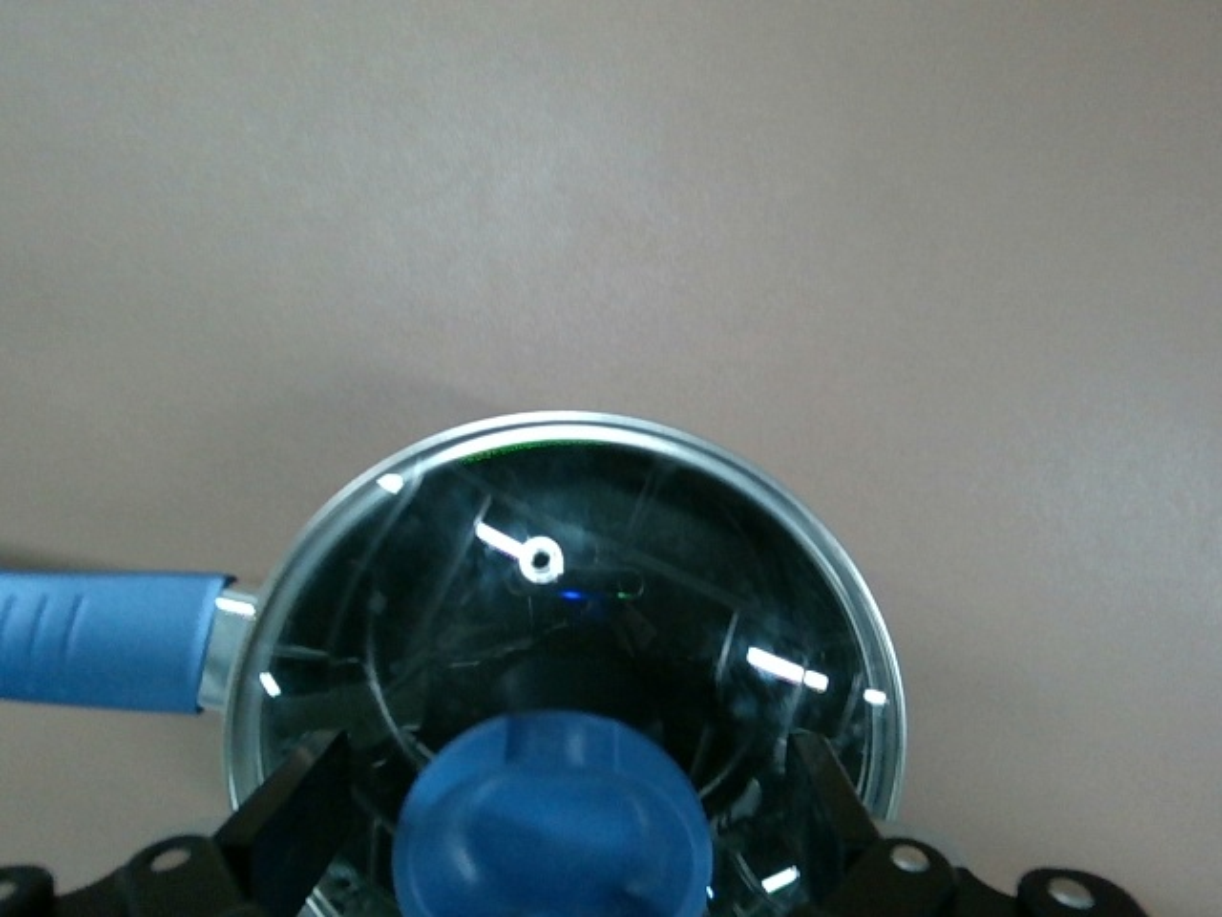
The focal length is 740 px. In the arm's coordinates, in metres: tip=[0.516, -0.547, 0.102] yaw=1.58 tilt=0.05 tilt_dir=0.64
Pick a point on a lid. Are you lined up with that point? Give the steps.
Lid: pixel (600, 564)
Spot straight below the gripper: (570, 746)
Offset right in the picture ~ 0.008 m
Offset up in the picture ~ 0.036 m
Picture right, in the arm's axes = (cos(yaw), sin(yaw)) = (cos(1.58), sin(1.58)) = (-0.009, 1.000)
Picture up, in the arm's axes = (-sin(yaw), cos(yaw)) = (-1.000, -0.009)
Move = offset right * picture right + offset up * picture up = 0.008 * (-0.009, 1.000) + 0.036 * (-1.000, -0.009) = (-0.036, 0.008) m
Goal = tip + move = (0.516, -0.547) + (-0.036, 0.008) = (0.480, -0.539) m
Length of the move = sqrt((-0.036)**2 + 0.008**2) = 0.037 m
Lined up (within 0.02 m)? 0.037 >= 0.02, so no
